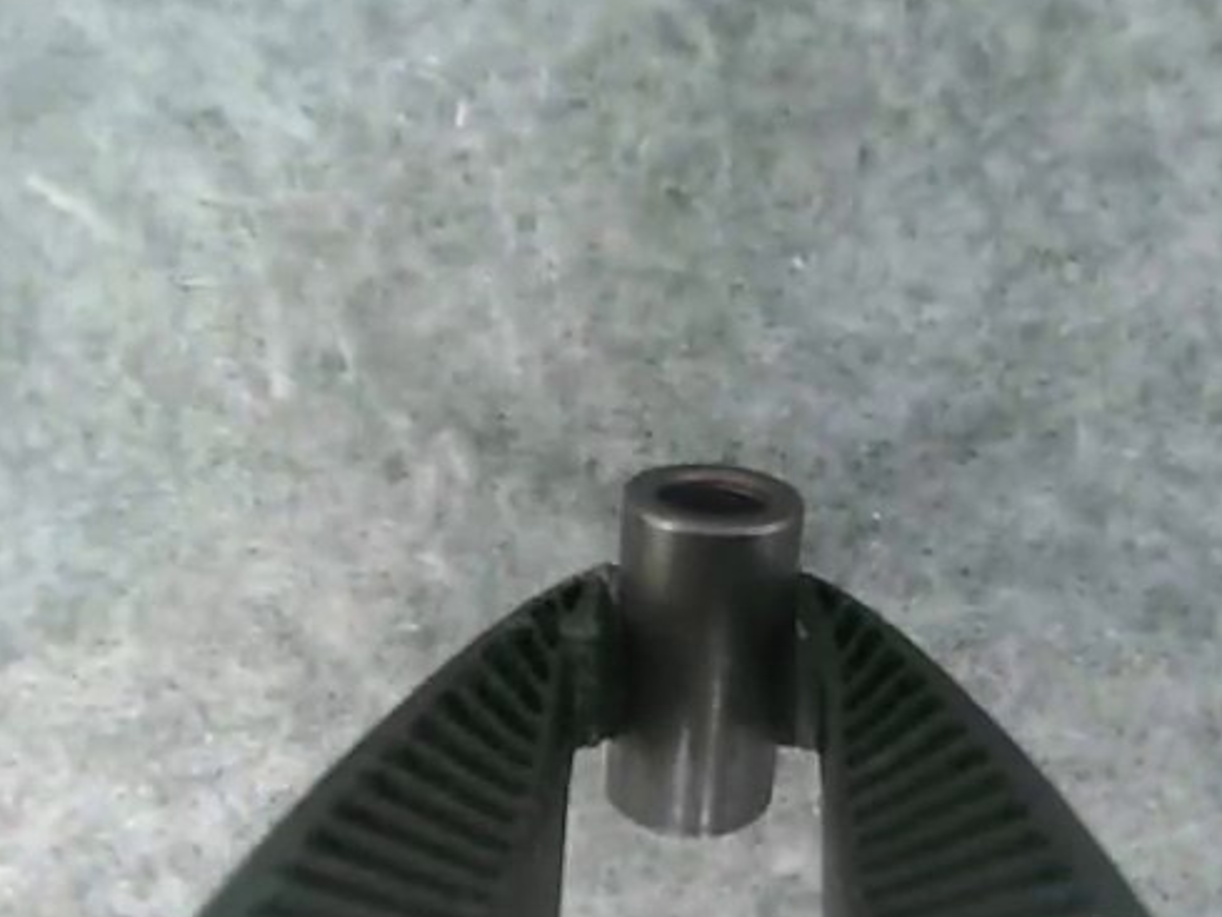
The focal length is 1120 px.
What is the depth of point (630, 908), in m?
0.141
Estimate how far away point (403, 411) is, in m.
0.131
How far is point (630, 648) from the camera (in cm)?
11.5
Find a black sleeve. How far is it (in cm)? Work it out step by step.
Location: (705, 688)
Edge pixels: (708, 465), (708, 833)
Size in the image = 833 − 465 = 368 px
Real size ≈ 3.8 cm
Depth = focal length × real size / size in the image = 1120 × 3.8 / 368 = 11.6 cm
